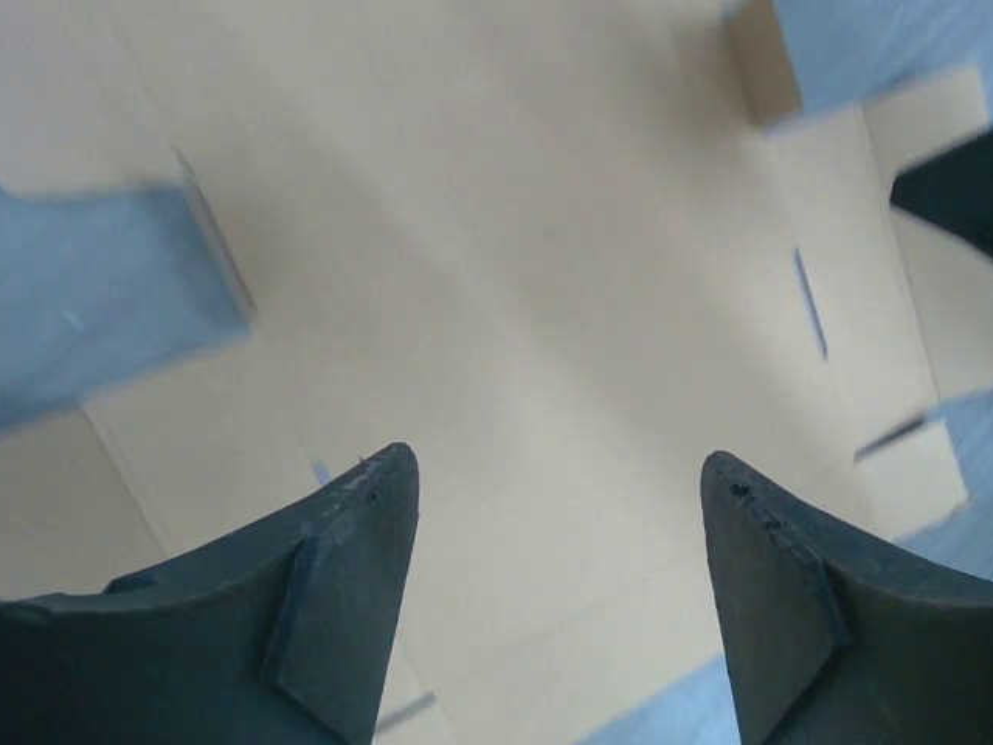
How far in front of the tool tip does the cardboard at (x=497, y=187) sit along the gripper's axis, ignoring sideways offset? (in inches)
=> 6.7
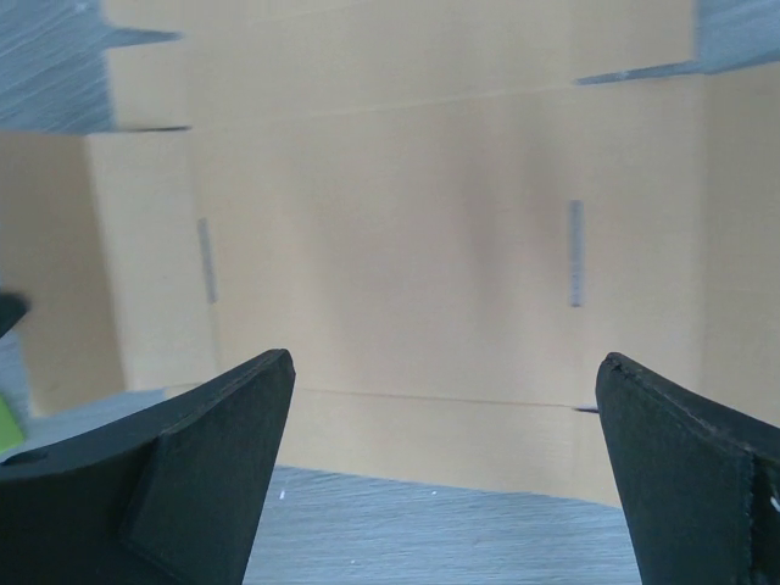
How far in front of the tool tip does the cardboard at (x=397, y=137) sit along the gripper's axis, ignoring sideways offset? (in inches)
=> 7.6
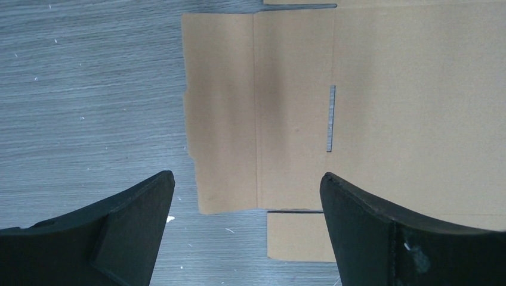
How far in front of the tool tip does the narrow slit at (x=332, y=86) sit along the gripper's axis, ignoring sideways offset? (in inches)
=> 3.8
